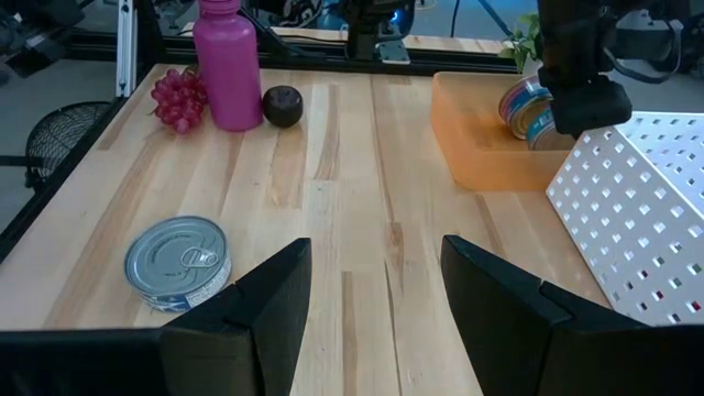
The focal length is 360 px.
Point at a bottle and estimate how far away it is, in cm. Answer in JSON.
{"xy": [223, 31], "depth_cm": 40.7}
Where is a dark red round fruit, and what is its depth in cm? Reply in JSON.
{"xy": [282, 102], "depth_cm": 47.9}
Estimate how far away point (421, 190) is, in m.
0.438
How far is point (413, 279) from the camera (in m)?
0.350
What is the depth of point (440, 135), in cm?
49.8
